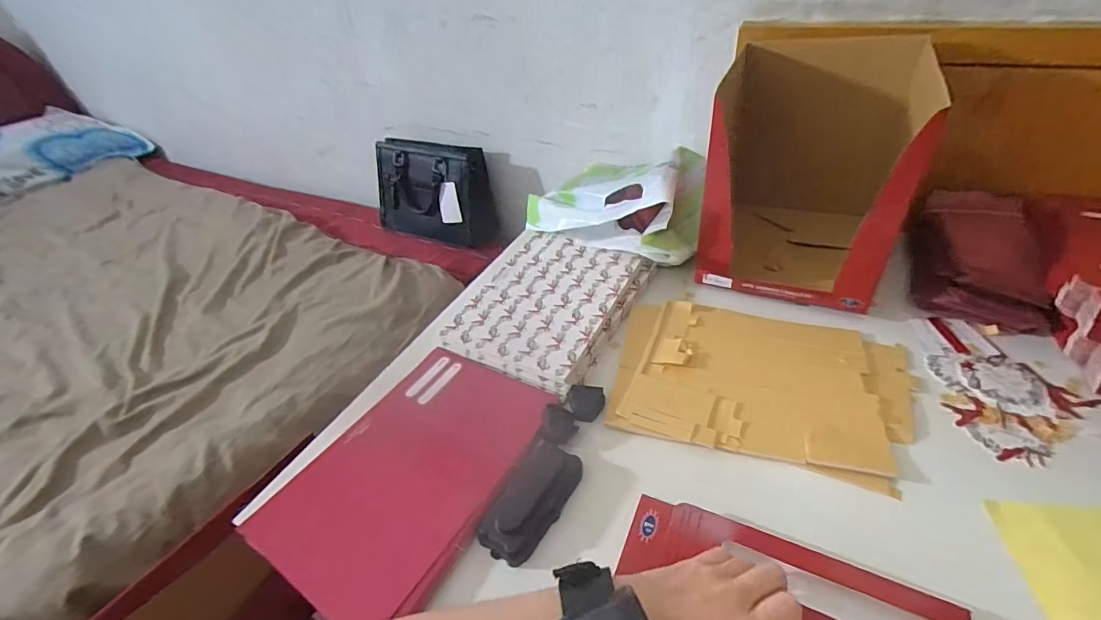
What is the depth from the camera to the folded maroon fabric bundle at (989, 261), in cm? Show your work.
Edges: (909, 263), (1044, 264)
True size across the view ≈ 16.4 cm
Size in the image = sqrt((1044 - 909)^2 + (264 - 263)^2) = 135 px
Focal length ≈ 480 px
Distance = focal length * true size / size in the image = 480 * 16.4 / 135 = 58.3 cm
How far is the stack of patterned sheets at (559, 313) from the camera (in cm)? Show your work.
Edges: (439, 344), (654, 265)
True size across the view ≈ 29.7 cm
Size in the image = sqrt((654 - 439)^2 + (344 - 265)^2) = 229 px
Distance = focal length * true size / size in the image = 480 * 29.7 / 229 = 62.3 cm
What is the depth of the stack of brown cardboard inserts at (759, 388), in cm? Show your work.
Edges: (622, 352), (914, 424)
True size across the view ≈ 32.1 cm
Size in the image = sqrt((914 - 622)^2 + (424 - 352)^2) = 301 px
Distance = focal length * true size / size in the image = 480 * 32.1 / 301 = 51.2 cm
